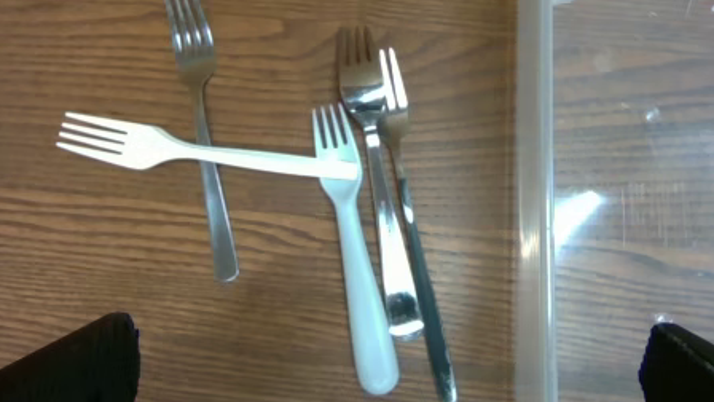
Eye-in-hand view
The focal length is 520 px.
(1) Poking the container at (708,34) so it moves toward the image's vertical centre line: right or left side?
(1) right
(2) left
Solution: 1
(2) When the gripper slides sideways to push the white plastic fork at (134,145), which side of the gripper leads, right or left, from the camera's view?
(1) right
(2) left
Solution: 2
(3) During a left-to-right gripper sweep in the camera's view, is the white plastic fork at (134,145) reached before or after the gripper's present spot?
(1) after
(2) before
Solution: 2
